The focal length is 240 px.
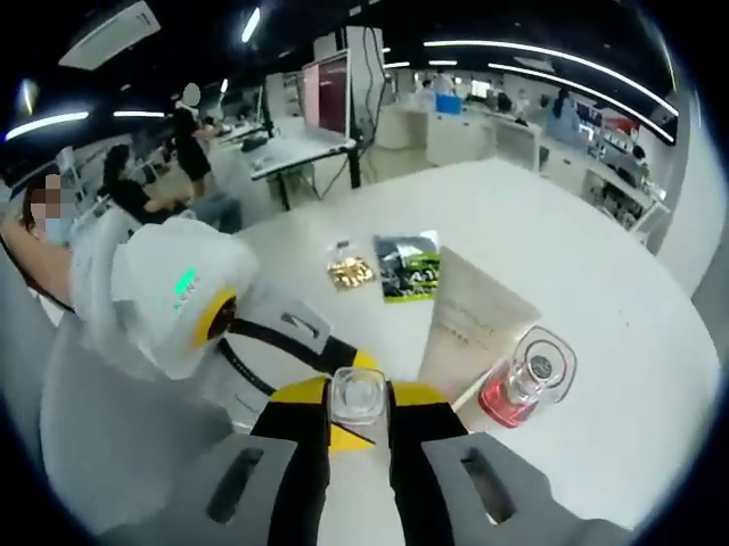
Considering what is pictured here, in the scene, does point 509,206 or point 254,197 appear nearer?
point 509,206

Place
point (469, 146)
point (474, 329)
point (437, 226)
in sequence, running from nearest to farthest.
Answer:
point (474, 329)
point (437, 226)
point (469, 146)

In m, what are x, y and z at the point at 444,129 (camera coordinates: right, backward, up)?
(0.945, -2.245, 1.639)

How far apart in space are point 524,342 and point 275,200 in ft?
6.624

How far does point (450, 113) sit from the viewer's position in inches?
90.01

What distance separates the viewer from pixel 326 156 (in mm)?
520

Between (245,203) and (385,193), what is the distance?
4.875 ft

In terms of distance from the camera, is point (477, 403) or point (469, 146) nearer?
point (477, 403)

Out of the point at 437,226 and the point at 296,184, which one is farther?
the point at 296,184

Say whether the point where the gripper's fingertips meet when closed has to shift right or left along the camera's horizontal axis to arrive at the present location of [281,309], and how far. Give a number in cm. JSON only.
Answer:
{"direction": "left", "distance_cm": 6.1}

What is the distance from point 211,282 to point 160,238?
0.029m

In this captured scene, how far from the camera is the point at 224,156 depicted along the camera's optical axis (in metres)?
1.477

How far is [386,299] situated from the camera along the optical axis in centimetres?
34.0

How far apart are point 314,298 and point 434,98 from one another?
317.6 cm

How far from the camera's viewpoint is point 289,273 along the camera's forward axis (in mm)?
394

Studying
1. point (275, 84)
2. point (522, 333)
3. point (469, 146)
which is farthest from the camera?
point (275, 84)

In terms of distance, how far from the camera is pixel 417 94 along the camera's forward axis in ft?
8.444

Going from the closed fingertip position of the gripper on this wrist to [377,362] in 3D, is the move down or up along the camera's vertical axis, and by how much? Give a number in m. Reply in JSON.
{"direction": "down", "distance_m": 0.048}

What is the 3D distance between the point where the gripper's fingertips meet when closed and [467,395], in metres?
0.061

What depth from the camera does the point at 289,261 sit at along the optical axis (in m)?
0.419

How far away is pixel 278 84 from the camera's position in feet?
11.894

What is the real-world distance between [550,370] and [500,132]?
212.0 centimetres

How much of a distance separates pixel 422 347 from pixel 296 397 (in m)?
0.221

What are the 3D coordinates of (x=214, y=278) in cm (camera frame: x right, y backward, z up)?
(-5.1, -7.3, -0.1)

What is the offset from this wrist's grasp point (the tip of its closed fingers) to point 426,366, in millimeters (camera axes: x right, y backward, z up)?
(39, -43, -15)

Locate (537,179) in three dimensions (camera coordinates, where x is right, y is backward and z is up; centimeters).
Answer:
(71.0, -72.6, 38.5)

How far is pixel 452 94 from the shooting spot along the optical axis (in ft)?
7.188
